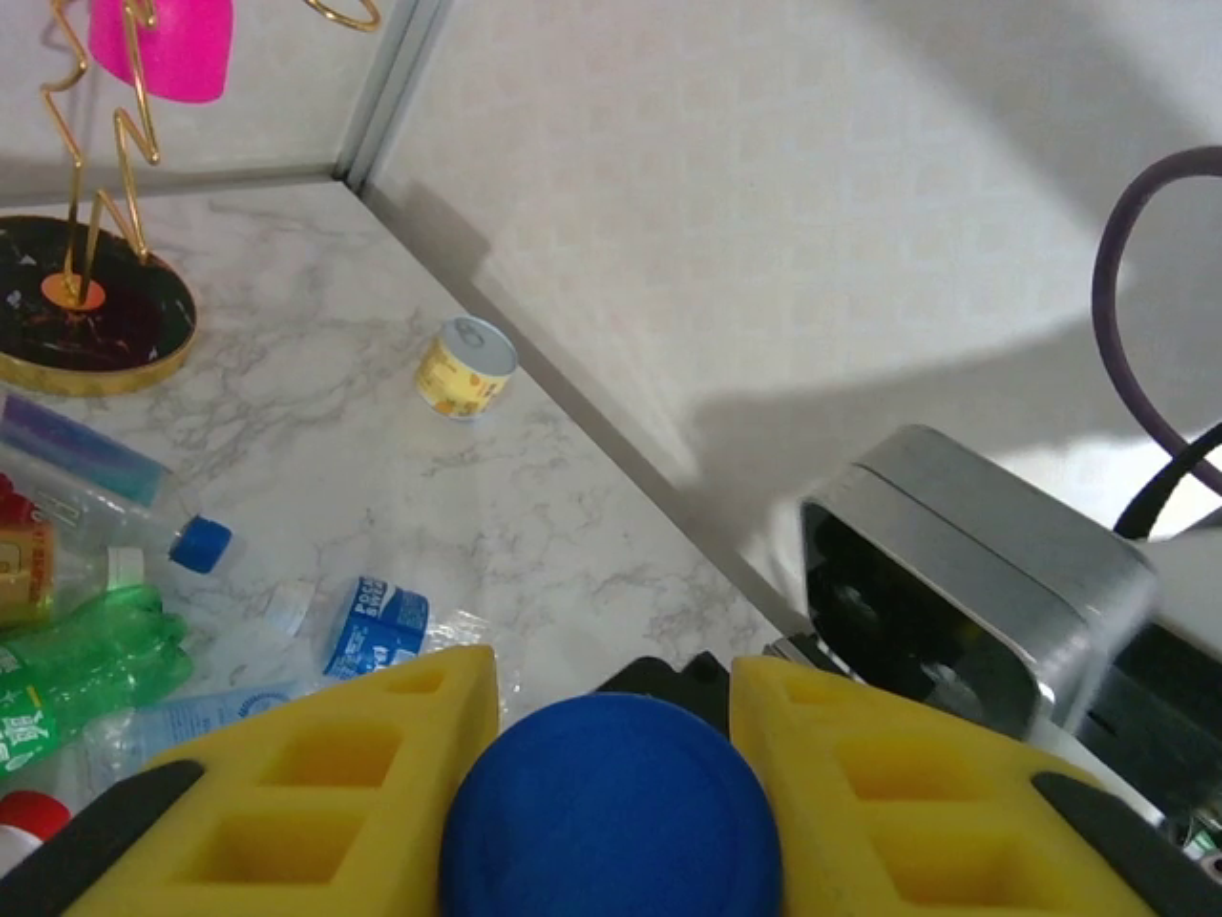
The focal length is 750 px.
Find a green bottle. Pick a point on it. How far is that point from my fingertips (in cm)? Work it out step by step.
Where the fingertips would meet: at (615, 688), depth ≈ 9.5 cm
Green bottle: at (111, 658), depth ≈ 35.8 cm
Forward = object depth − fingertip depth = 35.8 − 9.5 = 26.3 cm
Right of the fingertips ≈ -24.2 cm
Down from the fingertips ≈ 6.9 cm
Distance = √(forward² + right² + down²) = √(26.3² + (-24.2)² + 6.9²) = 36.4 cm
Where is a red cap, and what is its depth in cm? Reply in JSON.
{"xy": [35, 812], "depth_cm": 32.6}
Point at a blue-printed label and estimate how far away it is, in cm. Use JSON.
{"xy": [384, 629], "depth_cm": 43.8}
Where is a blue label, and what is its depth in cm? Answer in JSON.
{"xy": [44, 434], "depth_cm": 42.9}
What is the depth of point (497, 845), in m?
0.066
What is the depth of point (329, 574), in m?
0.510
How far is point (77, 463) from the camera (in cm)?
43.8
